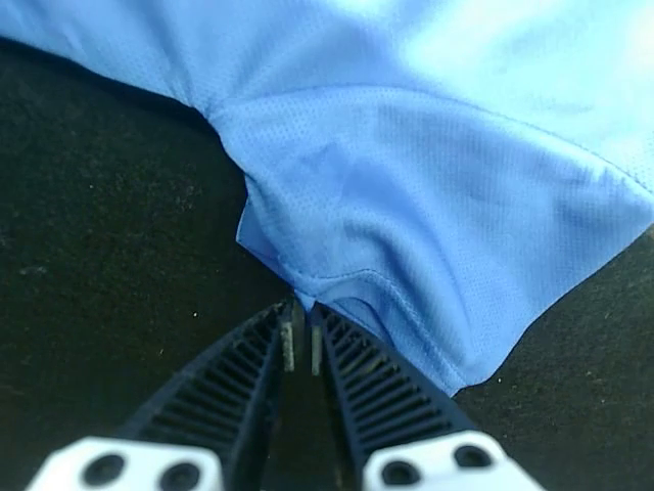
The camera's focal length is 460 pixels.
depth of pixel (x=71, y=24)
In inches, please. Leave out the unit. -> 5.3
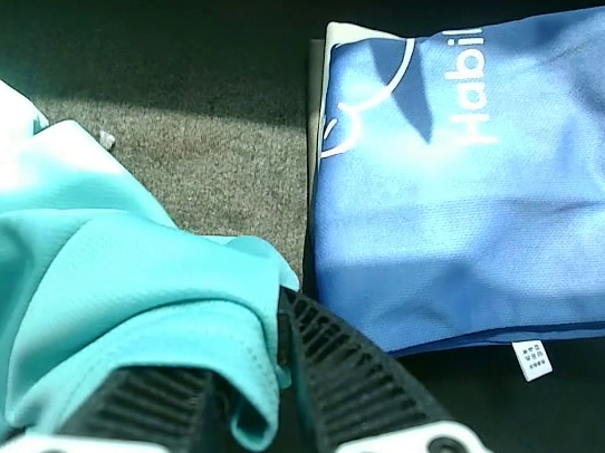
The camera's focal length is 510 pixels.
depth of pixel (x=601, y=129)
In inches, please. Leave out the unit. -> 9.2
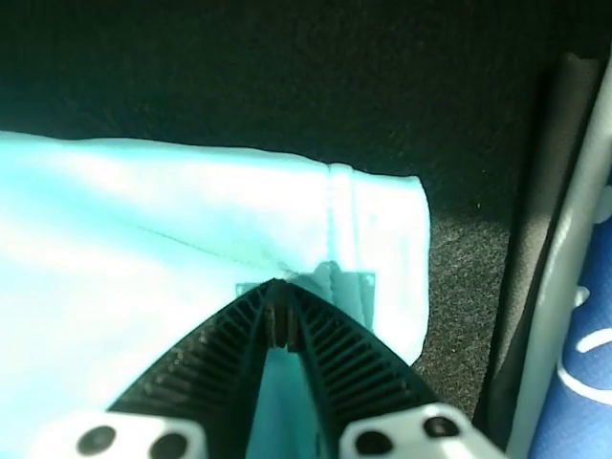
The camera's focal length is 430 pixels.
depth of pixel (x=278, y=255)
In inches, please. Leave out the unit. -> 5.3
